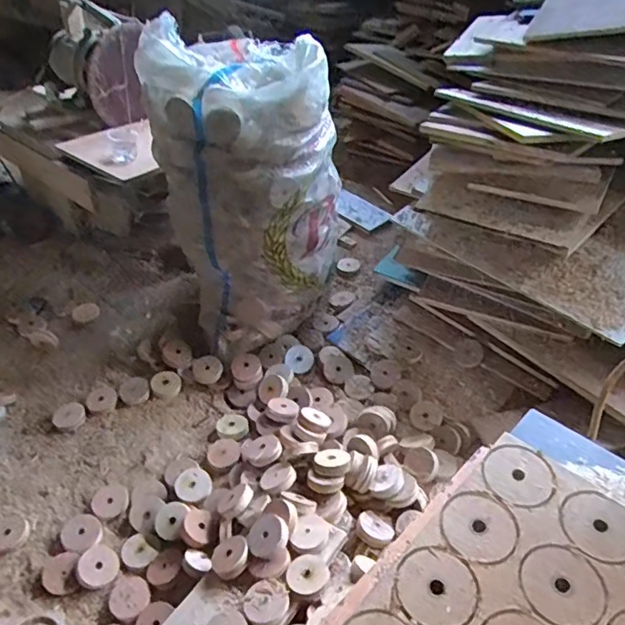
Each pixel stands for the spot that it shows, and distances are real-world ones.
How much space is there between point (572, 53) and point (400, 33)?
1398 millimetres

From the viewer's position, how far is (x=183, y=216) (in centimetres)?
120.1

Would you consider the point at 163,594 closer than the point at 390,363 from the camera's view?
Yes

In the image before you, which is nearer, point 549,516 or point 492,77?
point 549,516

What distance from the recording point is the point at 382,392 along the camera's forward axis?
1.178 m

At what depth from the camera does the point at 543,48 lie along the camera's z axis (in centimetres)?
130.1

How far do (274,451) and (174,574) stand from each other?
26.6 centimetres

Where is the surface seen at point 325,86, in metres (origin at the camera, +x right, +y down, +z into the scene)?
(0.023, -0.406, 0.996)

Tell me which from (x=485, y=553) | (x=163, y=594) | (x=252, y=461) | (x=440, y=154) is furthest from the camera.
(x=440, y=154)

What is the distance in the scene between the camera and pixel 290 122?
3.275ft

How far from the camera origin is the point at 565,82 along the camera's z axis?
4.132 ft

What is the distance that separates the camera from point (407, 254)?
1372 millimetres

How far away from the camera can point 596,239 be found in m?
1.141

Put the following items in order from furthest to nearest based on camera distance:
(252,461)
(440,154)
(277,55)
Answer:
(440,154), (277,55), (252,461)

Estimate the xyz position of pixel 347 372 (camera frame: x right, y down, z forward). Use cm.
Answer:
(8.0, 13.7, 122.5)

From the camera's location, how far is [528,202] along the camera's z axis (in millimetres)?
1161

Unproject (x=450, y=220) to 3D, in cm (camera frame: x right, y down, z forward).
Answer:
(31.9, -21.1, 125.5)

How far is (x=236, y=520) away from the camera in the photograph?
3.052ft

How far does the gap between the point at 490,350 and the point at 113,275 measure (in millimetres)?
1045

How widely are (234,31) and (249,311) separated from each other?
154.5 cm

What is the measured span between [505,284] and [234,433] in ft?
2.100

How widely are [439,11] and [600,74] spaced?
1.615 meters

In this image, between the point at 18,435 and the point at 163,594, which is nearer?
the point at 163,594
